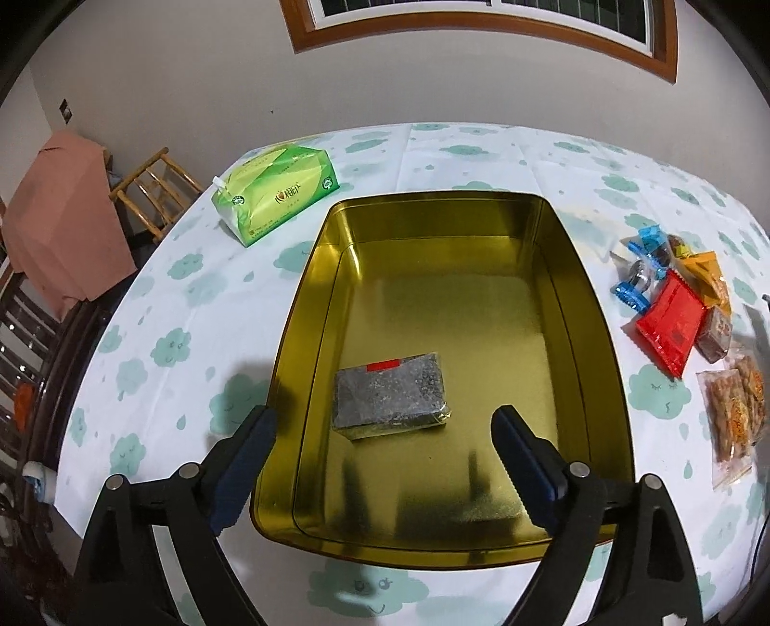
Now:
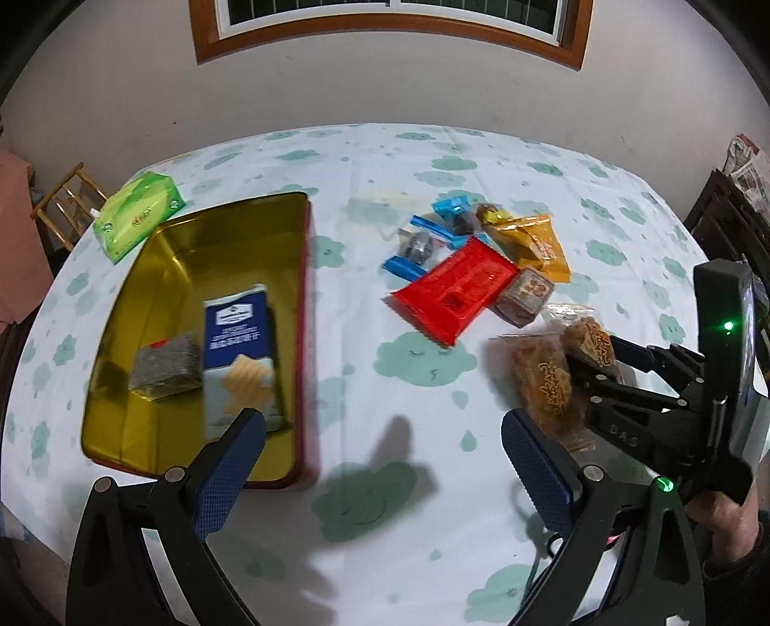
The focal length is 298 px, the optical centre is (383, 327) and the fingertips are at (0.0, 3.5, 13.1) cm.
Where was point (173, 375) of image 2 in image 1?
[421, 413]
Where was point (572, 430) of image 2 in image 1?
[745, 455]
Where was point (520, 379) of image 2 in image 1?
[718, 412]
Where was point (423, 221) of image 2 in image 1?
[638, 248]
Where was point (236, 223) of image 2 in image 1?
[450, 217]
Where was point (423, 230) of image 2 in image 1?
[641, 258]
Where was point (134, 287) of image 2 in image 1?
[311, 281]
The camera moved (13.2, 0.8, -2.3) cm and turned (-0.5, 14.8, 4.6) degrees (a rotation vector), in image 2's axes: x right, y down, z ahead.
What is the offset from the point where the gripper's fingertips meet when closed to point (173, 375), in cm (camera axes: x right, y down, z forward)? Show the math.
Match in image 1: (421, 413)
Lens distortion: too large to triangulate
Depth ≈ 16.8 cm
Right of the camera ≈ -14.7 cm
Down from the camera ≈ 3.4 cm
From the fingertips = (right, down, depth) - fingertips = (-14.7, 3.4, 16.8) - (0.0, 3.5, 13.1) = (-14.7, -0.1, 3.7) cm
Would the fingertips close on that exact spot? no
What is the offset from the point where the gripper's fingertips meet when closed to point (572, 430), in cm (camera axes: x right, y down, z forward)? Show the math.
Match in image 1: (745, 455)
Lens distortion: too large to triangulate
Depth ≈ 16.1 cm
Right of the camera ≈ 12.6 cm
Down from the camera ≈ 6.9 cm
From the fingertips = (right, down, depth) - fingertips = (12.6, 6.9, 16.1) - (0.0, 3.5, 13.1) = (12.6, 3.4, 3.0) cm
Would the fingertips close on that exact spot? no
